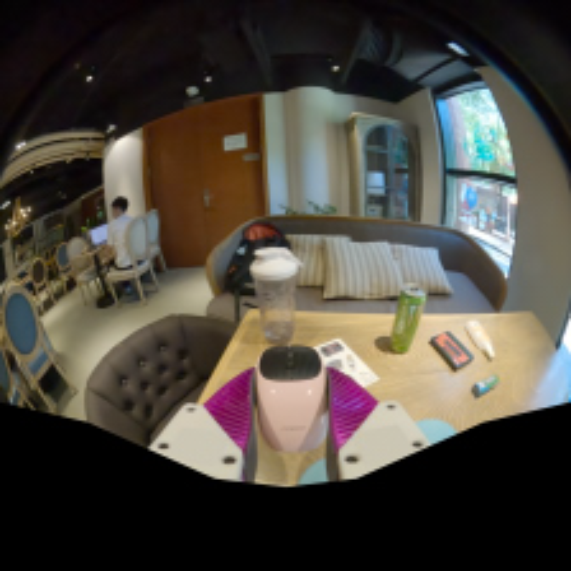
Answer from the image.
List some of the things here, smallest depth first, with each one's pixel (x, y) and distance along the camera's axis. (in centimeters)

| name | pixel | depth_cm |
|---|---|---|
| green beverage can | [411, 302] | 38.9 |
| black and red box | [447, 345] | 41.5 |
| clear shaker bottle | [274, 271] | 42.0 |
| white printed paper | [335, 353] | 46.9 |
| brown tufted leather armchair | [169, 363] | 64.7 |
| striped pillow | [421, 266] | 114.5 |
| striped pillow | [355, 268] | 118.3 |
| black backpack | [238, 281] | 120.1 |
| striped pillow | [309, 248] | 139.6 |
| gray sofa | [363, 235] | 142.9 |
| white printed paper | [233, 141] | 255.3 |
| blue upholstered chair | [151, 220] | 263.0 |

